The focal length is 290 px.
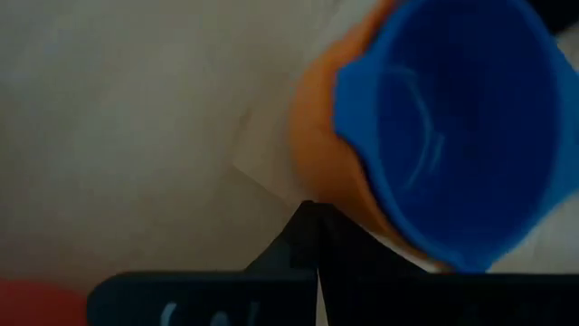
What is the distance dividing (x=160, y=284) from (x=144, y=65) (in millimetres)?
96

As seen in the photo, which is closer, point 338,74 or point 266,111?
point 338,74

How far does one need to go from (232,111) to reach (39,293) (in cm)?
8.3

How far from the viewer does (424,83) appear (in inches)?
4.69

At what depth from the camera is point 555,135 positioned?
0.091m

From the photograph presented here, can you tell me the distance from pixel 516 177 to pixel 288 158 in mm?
82

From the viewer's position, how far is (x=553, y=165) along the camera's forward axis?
9.1 centimetres

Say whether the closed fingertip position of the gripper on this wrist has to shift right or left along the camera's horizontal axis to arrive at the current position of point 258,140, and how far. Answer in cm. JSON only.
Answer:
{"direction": "left", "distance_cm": 2.4}

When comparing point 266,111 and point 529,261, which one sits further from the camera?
point 529,261

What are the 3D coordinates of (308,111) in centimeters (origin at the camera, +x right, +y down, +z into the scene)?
(0.6, -1.8, 9.4)

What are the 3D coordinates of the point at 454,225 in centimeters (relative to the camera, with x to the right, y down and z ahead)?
(5.7, 2.0, 10.1)

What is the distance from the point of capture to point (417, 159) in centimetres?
12.4

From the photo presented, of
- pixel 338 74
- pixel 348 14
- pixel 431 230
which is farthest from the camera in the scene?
pixel 348 14

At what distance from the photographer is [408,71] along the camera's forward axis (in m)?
0.118

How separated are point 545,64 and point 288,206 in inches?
3.89

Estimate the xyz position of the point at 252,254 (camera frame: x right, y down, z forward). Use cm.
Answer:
(-1.5, 3.4, 11.1)

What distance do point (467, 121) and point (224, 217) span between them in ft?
0.332

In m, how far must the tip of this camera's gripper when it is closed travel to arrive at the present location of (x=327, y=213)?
0.017

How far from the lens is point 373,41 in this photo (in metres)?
0.080

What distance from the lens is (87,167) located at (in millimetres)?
94

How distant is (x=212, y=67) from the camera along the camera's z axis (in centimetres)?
11.6

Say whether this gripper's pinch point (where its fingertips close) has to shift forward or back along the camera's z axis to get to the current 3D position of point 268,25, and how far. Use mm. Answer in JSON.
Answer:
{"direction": "forward", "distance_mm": 20}

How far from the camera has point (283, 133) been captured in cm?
12.5

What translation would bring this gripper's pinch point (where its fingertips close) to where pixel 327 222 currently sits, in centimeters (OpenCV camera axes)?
(0.1, -0.3, -2.3)

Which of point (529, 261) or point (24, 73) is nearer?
point (24, 73)

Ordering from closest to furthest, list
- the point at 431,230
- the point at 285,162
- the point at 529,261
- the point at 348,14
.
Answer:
the point at 431,230 < the point at 285,162 < the point at 348,14 < the point at 529,261

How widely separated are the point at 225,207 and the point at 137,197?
0.030 m
